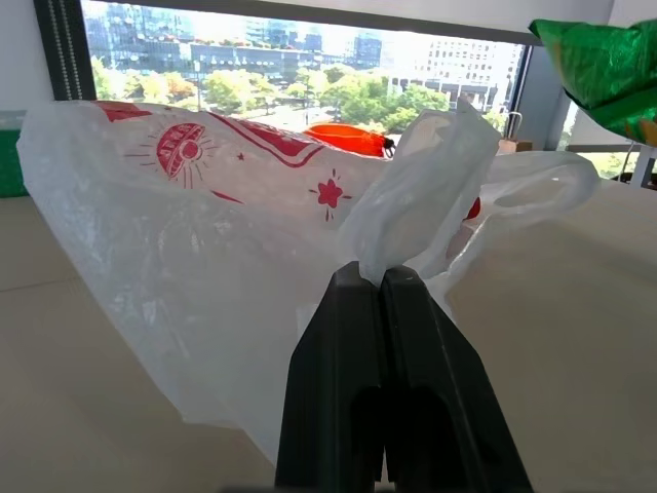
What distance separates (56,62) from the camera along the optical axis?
2.133 ft

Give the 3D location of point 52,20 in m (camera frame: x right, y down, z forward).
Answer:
(-0.426, -0.353, 0.623)

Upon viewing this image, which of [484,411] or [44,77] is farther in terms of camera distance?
[44,77]

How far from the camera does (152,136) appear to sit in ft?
0.553

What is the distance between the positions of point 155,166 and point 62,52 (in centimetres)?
67.7

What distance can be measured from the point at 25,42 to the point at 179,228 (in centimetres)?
69.6

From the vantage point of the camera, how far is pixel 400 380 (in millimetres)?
63

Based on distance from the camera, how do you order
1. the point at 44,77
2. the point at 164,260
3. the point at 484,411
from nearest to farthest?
the point at 484,411, the point at 164,260, the point at 44,77

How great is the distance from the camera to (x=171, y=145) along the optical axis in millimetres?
167

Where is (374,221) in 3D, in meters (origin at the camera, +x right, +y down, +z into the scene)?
(0.010, -0.006, 0.093)

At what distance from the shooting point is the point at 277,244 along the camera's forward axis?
144 millimetres

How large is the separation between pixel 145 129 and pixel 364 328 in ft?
0.474

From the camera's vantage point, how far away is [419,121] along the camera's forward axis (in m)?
0.111

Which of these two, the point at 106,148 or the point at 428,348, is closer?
the point at 428,348

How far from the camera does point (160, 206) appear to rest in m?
0.148

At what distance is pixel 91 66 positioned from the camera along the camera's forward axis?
0.717 meters

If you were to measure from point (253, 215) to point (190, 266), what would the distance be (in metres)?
0.031

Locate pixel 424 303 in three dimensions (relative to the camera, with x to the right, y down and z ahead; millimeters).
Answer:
(17, 10, 75)

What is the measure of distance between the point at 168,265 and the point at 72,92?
0.737m

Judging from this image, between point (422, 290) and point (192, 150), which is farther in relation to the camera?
point (192, 150)

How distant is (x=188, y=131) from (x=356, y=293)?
5.05 inches

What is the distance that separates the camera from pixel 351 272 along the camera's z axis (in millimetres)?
89

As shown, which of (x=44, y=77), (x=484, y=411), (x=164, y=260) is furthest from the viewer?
(x=44, y=77)
